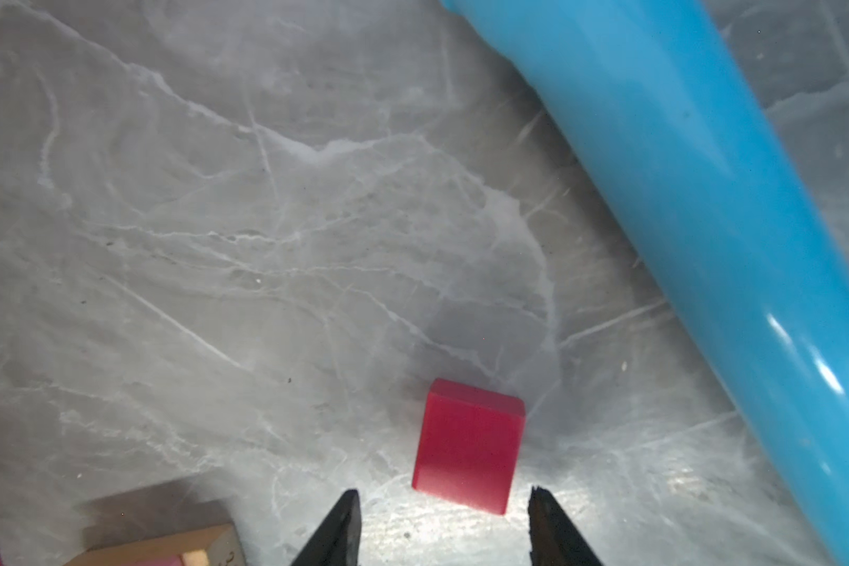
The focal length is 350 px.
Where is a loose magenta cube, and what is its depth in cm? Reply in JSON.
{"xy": [468, 445], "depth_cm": 10.7}
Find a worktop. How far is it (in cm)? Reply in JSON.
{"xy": [226, 246], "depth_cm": 12.9}
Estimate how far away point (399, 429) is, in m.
0.125
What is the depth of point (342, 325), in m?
0.125
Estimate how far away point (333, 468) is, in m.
0.130
